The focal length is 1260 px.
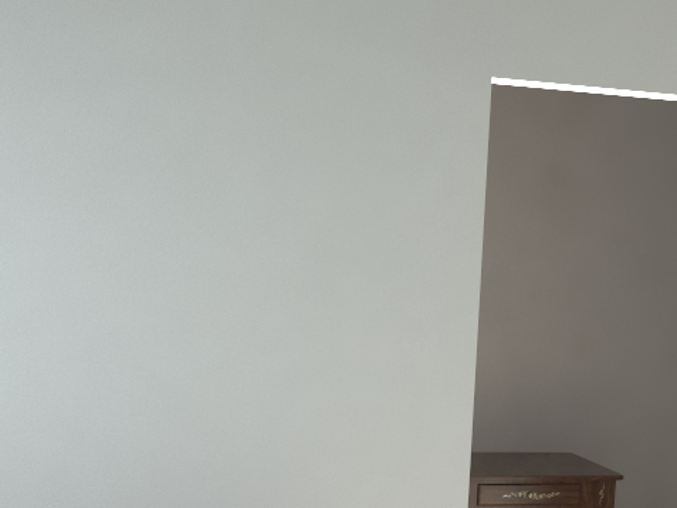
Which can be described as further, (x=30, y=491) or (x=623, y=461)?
(x=623, y=461)

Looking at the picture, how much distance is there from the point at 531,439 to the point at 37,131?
2.81 m

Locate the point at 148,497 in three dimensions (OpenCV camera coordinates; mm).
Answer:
(-508, 652, 3373)

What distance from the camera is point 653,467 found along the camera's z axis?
5.46 meters

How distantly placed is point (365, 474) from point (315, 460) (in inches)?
5.9

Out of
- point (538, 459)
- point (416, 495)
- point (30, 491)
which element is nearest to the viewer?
point (30, 491)

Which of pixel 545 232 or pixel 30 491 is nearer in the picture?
pixel 30 491

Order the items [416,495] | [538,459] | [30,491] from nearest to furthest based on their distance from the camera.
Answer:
[30,491], [416,495], [538,459]

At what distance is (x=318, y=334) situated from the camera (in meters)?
3.47

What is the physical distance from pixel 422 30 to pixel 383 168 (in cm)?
39

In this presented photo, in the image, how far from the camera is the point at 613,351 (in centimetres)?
541

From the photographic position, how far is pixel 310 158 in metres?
3.45

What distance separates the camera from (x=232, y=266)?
3.41m

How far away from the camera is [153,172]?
3.36 meters

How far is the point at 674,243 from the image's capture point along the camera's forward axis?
17.9ft

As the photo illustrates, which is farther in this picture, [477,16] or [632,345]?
[632,345]

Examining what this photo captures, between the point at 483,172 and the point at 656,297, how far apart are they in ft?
7.12

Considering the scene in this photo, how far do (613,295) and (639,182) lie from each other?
50cm

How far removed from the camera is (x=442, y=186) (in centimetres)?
353

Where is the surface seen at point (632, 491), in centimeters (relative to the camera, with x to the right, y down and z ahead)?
(130, 105, 544)

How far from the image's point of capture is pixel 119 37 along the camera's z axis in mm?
3339

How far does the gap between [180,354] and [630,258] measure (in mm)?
2652

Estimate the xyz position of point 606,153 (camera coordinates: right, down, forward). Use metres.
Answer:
(1.15, -0.43, 5.38)
